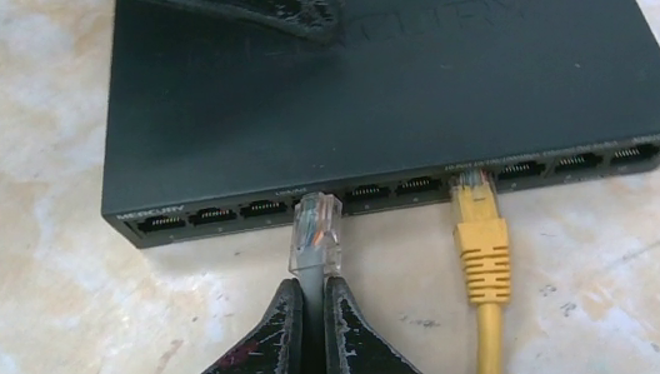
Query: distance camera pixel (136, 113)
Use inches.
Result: Approx. 6.1 inches.
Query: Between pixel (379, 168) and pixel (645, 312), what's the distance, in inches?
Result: Approx. 3.2 inches.
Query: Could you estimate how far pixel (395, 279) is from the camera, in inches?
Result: Approx. 6.0 inches.
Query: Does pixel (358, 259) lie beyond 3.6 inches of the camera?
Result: Yes.
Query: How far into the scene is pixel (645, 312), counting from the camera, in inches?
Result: Approx. 5.6 inches.
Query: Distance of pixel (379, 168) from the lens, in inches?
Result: Approx. 5.5 inches.
